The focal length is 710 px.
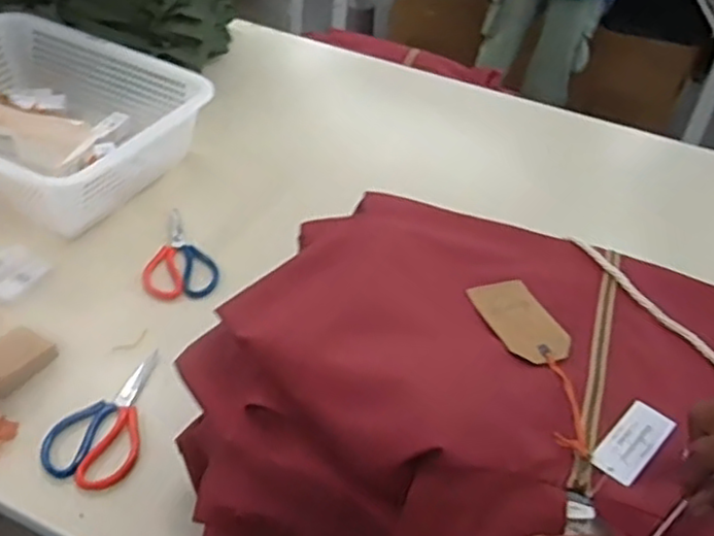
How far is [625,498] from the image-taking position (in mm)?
508

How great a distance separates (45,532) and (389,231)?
0.452m

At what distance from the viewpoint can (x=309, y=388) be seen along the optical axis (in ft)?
1.749

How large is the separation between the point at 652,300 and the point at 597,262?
2.42 inches

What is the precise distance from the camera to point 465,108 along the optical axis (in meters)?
1.548

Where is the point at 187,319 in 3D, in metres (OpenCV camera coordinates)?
(-0.223, 0.067, 0.913)

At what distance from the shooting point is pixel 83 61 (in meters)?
1.192

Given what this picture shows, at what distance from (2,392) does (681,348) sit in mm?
716

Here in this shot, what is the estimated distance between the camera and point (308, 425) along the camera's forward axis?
52.7cm

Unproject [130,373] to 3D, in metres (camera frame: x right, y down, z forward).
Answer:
(-0.276, 0.129, 0.845)

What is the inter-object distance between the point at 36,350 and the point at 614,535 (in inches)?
25.51

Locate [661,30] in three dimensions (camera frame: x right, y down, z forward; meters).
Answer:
(1.084, -0.847, 2.590)

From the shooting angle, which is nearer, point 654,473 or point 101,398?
point 654,473

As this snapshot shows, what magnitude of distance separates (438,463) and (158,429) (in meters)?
0.416

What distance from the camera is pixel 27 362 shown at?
0.801 m

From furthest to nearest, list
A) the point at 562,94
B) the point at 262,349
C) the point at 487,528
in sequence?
the point at 562,94, the point at 262,349, the point at 487,528

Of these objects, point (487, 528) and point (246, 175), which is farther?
point (246, 175)

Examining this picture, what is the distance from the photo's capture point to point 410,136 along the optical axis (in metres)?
1.665

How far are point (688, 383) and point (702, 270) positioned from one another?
3.552ft

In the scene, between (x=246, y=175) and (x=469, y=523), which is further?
(x=246, y=175)

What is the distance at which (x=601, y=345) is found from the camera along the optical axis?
63.4 centimetres

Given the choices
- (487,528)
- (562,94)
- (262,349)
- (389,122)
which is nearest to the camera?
(487,528)

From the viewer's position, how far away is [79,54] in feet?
3.909
